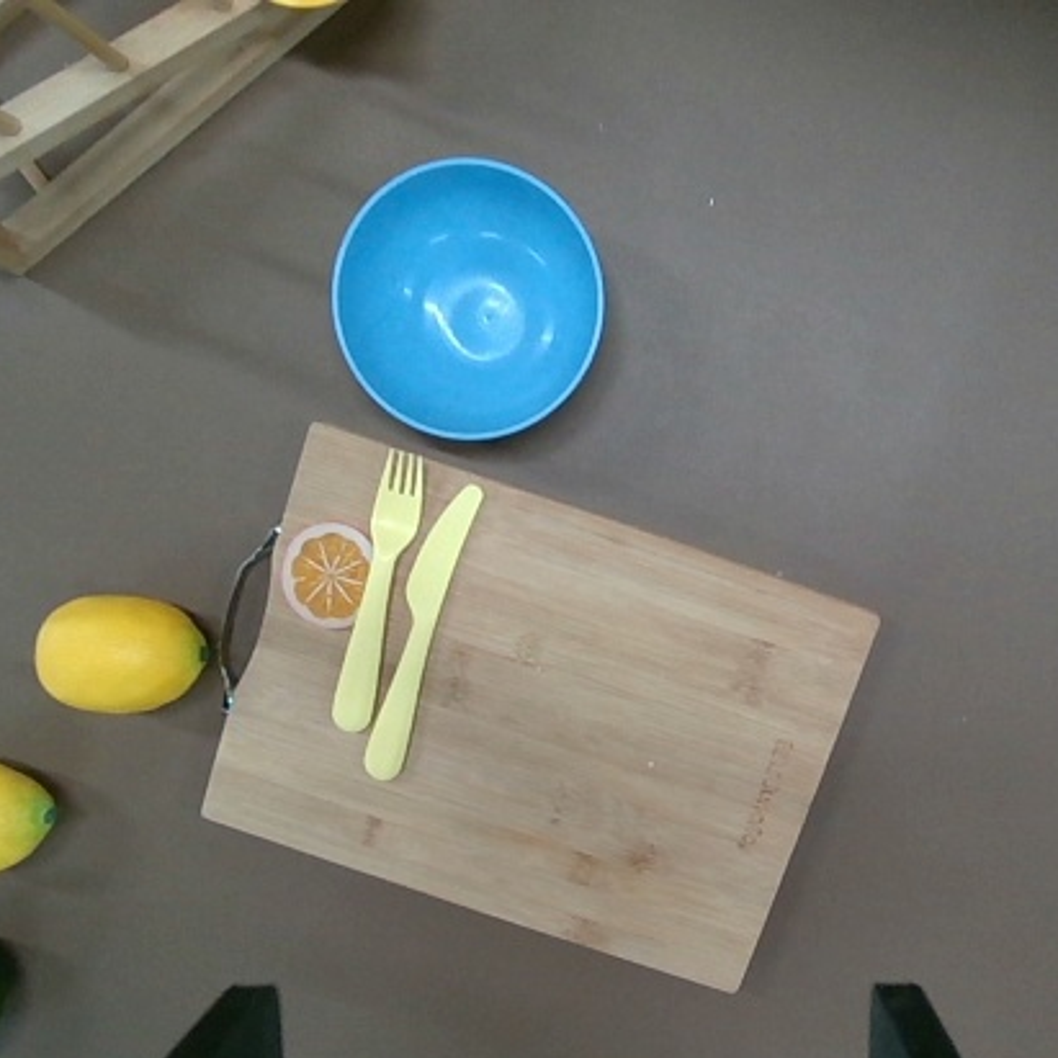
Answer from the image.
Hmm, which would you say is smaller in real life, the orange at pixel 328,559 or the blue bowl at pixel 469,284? the orange
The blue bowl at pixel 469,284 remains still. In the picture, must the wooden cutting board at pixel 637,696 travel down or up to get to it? up
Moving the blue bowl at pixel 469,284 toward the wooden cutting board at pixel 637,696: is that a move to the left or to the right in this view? right
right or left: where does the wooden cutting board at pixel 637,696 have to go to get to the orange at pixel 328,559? left
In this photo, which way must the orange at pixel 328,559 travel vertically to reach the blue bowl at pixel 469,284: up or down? up
